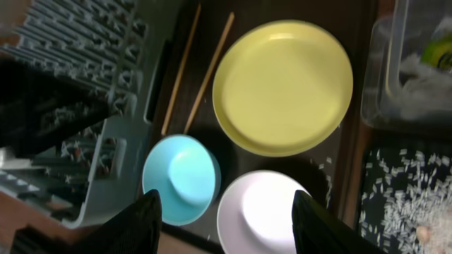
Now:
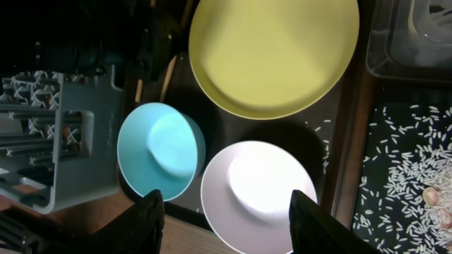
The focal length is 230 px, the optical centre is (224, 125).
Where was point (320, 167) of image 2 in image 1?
[324, 201]
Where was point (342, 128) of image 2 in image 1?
[342, 168]
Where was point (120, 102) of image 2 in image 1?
[148, 134]
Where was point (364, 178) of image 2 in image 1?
[363, 214]
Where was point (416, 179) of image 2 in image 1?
[409, 218]
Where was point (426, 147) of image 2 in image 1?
[415, 189]
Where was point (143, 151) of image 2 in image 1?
[164, 179]
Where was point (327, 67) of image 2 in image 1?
[328, 115]
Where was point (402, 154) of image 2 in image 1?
[395, 195]
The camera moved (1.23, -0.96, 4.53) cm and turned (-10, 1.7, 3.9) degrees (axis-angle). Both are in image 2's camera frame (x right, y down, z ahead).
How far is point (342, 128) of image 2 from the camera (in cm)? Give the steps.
In image 1: (342, 168)
Lens distortion: small
With the camera's turn undone = (342, 168) rotated by (10, -1.7, -3.9) degrees = (333, 119)
Disparity in x = 333 − 342 = -9 px, too small to triangulate
Depth by eye ≈ 24.0 cm
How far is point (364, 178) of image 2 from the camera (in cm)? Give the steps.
In image 1: (363, 214)
Lens distortion: small
With the camera's turn undone = (363, 214) rotated by (10, -1.7, -3.9) degrees = (352, 161)
Disparity in y = 161 − 178 = -17 px
Pixels from centre = 161 − 125 = 36 px
Depth = (focal length × move down − pixels from centre × move ahead) / disparity = (230 × (-0.96) − 36 × 4.53) / (-17) = (-220.8 − 163.08) / (-17) = -383.88 / (-17) = 22.6 cm
